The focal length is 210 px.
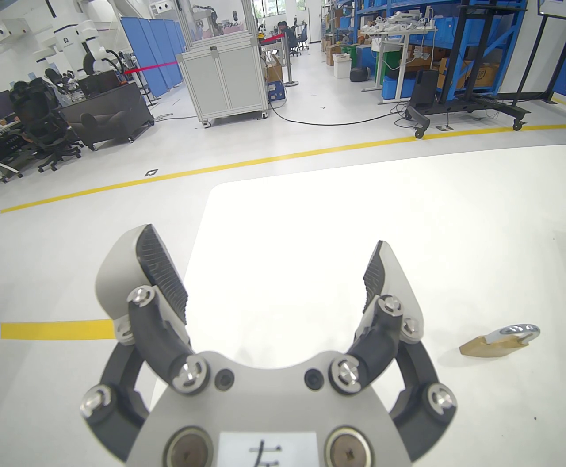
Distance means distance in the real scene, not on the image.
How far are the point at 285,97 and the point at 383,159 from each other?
8.393ft

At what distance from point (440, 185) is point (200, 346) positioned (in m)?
0.45

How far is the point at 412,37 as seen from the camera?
2.32m

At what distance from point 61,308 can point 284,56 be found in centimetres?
582.4

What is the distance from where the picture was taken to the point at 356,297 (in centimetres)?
25.1

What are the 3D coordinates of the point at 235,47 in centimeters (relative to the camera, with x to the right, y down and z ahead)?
(-47.1, -221.9, 239.1)

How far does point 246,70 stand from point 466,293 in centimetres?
321.9

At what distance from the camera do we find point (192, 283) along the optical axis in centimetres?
29.6

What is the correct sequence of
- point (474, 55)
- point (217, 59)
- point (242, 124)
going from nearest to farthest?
point (474, 55)
point (217, 59)
point (242, 124)

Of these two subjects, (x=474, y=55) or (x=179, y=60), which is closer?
(x=474, y=55)

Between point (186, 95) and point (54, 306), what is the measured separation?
575.0cm

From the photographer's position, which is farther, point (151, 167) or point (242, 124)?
point (242, 124)

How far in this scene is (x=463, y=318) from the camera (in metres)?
0.21

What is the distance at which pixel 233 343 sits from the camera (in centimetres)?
23.4

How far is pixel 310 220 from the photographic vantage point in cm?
35.0

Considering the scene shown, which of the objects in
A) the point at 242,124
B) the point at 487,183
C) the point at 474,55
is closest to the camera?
the point at 487,183

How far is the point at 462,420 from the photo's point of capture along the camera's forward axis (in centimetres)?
16.0

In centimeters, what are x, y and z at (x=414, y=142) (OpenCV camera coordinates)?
(125.2, -82.1, 183.2)

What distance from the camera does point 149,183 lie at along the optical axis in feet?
7.05

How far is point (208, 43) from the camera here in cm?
240.2

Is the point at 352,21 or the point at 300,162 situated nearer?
the point at 300,162

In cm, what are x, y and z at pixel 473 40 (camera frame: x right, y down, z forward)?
(195.8, -191.0, 179.7)

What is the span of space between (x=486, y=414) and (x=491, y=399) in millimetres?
15
